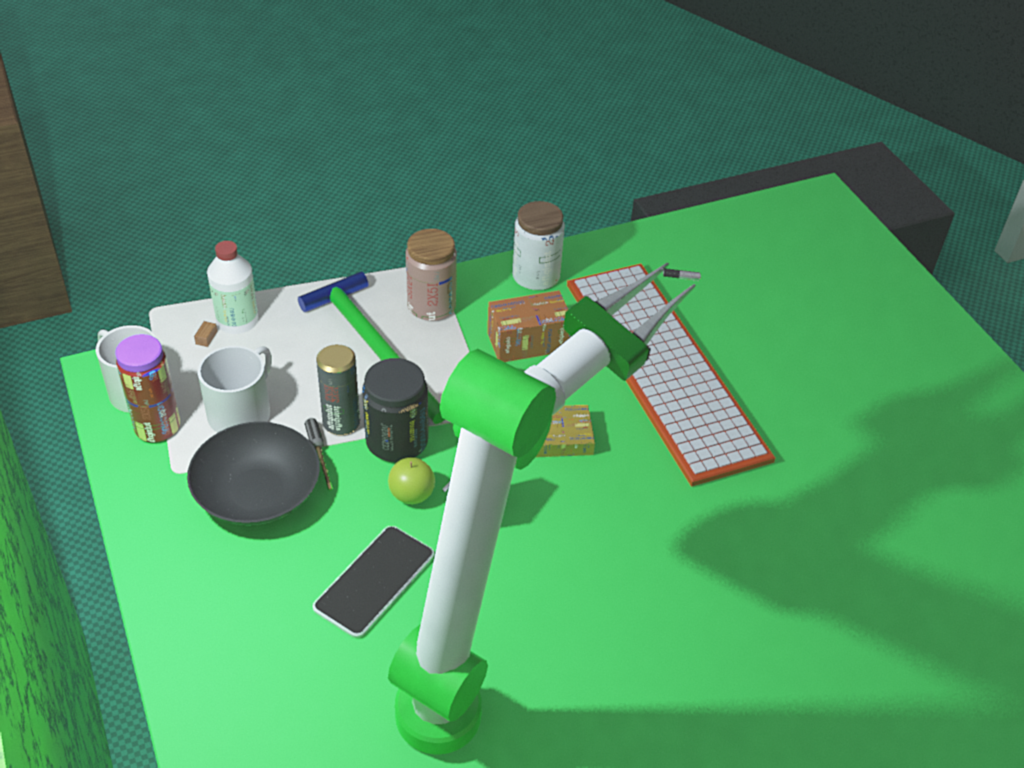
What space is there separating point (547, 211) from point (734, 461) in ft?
1.595

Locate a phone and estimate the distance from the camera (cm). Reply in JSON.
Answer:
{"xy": [373, 581], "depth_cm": 158.6}

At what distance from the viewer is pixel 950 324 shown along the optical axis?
1974 mm

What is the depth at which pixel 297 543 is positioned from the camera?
163.2 centimetres

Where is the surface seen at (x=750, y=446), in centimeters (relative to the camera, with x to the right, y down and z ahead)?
(33.3, 8.7, 176.0)

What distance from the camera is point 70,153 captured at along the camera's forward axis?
10.956 ft

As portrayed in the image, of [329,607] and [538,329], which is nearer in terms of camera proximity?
[329,607]

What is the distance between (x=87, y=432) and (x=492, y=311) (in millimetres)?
596

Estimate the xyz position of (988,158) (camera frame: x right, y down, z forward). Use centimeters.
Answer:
(132.1, -62.5, 349.6)

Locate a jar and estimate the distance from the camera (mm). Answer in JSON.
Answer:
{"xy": [538, 245], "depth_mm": 1916}

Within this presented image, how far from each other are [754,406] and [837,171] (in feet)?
4.415

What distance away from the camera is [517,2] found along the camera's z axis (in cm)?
397.3

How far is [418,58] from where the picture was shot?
3727 millimetres

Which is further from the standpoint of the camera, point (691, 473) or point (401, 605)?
point (691, 473)

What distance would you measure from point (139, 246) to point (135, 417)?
4.922ft

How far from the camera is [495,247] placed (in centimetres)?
314.6

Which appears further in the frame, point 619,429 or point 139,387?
point 619,429

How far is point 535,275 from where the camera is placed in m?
1.960

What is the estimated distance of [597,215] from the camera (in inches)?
127.97
